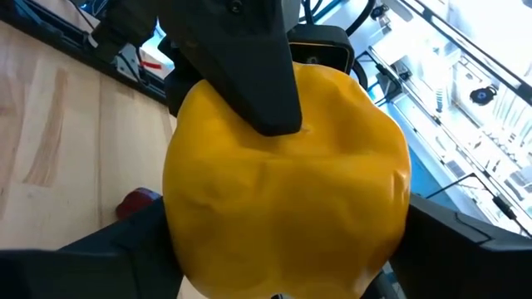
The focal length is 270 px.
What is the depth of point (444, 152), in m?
4.085
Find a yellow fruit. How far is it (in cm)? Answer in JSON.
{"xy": [287, 203], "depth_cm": 6.7}
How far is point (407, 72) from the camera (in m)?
4.414
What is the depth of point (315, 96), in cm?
8.3
